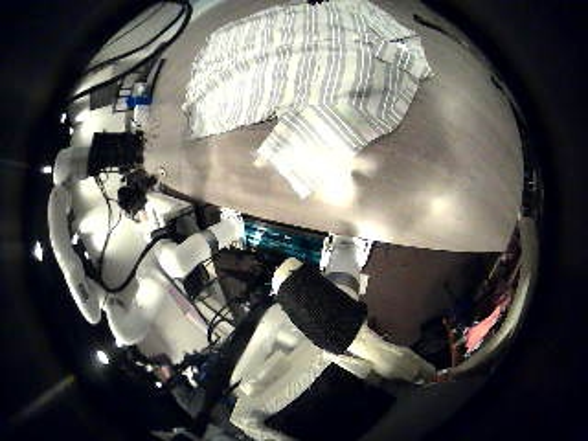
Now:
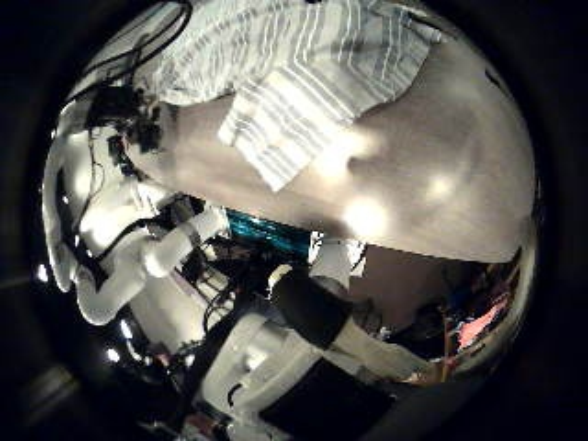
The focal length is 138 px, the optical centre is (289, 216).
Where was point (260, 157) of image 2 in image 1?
[292, 170]
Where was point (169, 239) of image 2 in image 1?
[190, 242]
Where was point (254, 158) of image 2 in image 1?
[286, 172]
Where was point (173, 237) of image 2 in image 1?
[194, 240]
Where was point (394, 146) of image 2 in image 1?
[393, 164]
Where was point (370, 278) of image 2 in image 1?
[374, 293]
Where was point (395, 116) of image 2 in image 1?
[392, 143]
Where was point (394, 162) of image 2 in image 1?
[391, 175]
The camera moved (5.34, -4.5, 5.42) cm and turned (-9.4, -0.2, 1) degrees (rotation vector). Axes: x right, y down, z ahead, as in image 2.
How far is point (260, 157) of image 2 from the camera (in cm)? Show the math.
Match in image 1: (292, 170)
Lens distortion: small
Without the rotation = (292, 170) rotated by (9.4, 0.2, -1) degrees = (292, 143)
Parallax in x = 292 - 260 = 32 px
Pixels from centre = 292 - 289 = 3 px
Depth = (focal length * move right - pixels from centre * move ahead) / parallax = (138 * 5.34 - 3 * 5.42) / 32 = (736.92 - 16.26) / 32 = 720.66 / 32 = 22.5 cm
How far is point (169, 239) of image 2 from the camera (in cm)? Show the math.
Match in image 1: (190, 242)
Lens distortion: too large to triangulate
Estimated depth ≈ 34.4 cm
